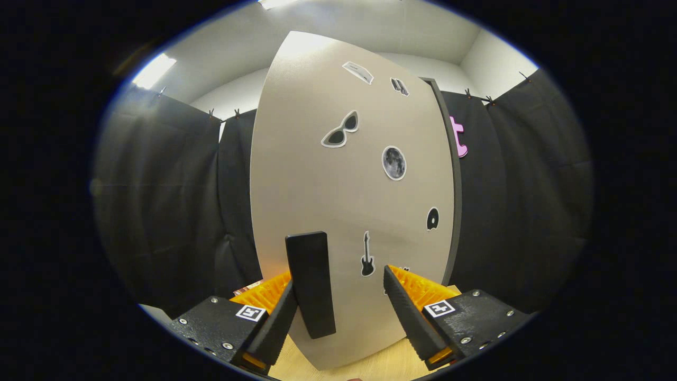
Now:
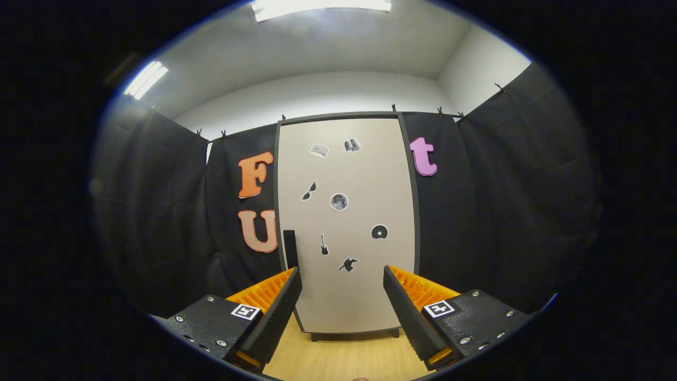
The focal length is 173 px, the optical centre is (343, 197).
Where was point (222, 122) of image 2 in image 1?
[237, 102]
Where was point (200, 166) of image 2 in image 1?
[211, 145]
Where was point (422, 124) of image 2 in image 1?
[452, 103]
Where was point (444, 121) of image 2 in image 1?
[472, 103]
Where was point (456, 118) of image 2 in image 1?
[484, 102]
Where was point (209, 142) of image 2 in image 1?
[222, 121]
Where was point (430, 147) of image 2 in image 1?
[460, 127]
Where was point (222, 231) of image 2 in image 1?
[233, 213]
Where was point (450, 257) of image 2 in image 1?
[477, 250]
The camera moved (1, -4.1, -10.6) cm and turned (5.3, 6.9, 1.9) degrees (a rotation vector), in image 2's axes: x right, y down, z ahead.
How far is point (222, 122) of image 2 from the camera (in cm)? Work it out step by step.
Match in image 1: (237, 102)
Lens distortion: too large to triangulate
Depth ≈ 135.6 cm
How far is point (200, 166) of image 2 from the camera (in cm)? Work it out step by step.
Match in image 1: (211, 145)
Lens distortion: too large to triangulate
Depth ≈ 93.1 cm
